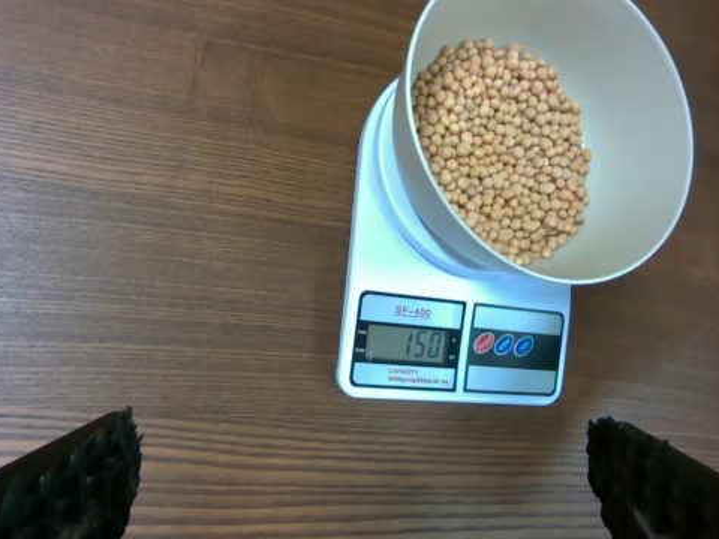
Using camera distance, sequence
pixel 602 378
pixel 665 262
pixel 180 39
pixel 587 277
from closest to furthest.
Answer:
pixel 587 277 → pixel 180 39 → pixel 602 378 → pixel 665 262

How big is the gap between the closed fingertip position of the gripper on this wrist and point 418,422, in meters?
0.218

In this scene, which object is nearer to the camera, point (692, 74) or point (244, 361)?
point (244, 361)

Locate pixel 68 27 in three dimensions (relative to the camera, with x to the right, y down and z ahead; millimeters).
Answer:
(-162, -134, 274)

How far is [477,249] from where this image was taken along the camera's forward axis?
0.217 meters

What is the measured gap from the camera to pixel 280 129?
30.0 cm

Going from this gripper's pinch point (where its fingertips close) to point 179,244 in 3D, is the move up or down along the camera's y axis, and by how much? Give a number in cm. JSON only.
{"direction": "up", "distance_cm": 4.8}

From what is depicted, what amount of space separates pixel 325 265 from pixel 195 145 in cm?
10.3

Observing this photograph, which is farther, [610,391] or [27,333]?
[610,391]

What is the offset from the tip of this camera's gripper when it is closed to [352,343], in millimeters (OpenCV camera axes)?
(-6, 8, 182)

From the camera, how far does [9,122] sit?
26.0 cm

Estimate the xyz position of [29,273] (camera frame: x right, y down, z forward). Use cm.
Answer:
(-17.0, 0.2, 25.4)

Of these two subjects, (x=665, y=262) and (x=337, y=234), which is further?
(x=665, y=262)

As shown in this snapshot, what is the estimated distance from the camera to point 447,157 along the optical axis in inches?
10.19

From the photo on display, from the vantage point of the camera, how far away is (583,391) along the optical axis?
33.7 cm

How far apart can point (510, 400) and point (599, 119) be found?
185 mm

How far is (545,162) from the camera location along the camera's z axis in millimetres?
286

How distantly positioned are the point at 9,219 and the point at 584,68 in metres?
0.331

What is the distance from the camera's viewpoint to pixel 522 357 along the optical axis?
306 millimetres

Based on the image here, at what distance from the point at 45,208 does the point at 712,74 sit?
0.518m

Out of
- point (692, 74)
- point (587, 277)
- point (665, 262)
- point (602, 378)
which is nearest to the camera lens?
point (587, 277)

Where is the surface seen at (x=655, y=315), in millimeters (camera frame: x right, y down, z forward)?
(227, 35, 363)

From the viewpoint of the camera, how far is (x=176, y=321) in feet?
0.888

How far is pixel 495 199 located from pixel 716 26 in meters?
0.335

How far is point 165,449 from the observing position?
0.859 ft

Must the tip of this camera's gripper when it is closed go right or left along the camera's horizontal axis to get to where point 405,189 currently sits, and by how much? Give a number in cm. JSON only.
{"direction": "right", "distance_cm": 2.2}

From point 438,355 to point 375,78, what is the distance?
0.605ft
